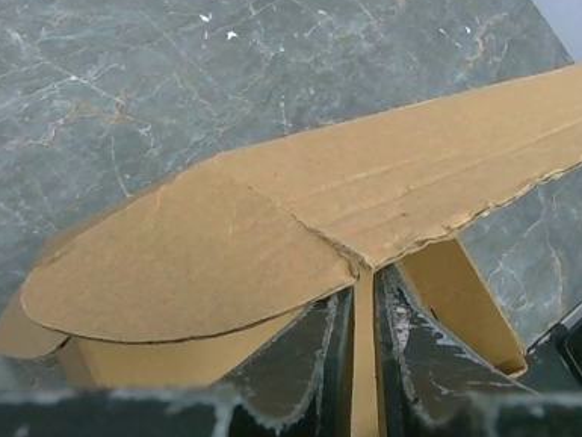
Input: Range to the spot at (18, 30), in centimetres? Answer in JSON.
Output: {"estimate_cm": 41}
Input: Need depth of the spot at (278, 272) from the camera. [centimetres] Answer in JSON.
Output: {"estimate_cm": 13}
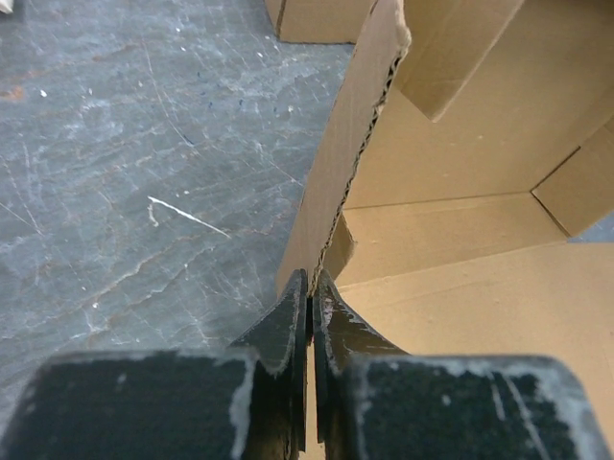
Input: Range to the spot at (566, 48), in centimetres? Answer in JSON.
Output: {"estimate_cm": 21}
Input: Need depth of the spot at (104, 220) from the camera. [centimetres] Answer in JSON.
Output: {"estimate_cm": 27}
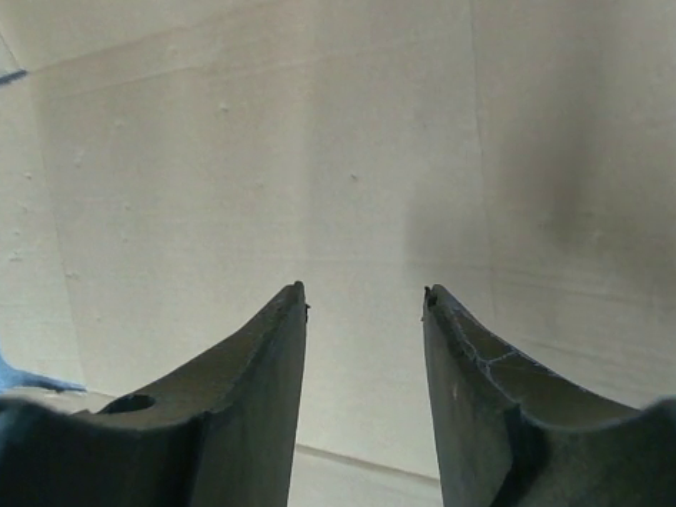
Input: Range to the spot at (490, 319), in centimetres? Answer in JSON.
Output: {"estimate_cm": 25}
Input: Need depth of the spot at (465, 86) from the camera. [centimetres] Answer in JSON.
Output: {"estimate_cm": 24}
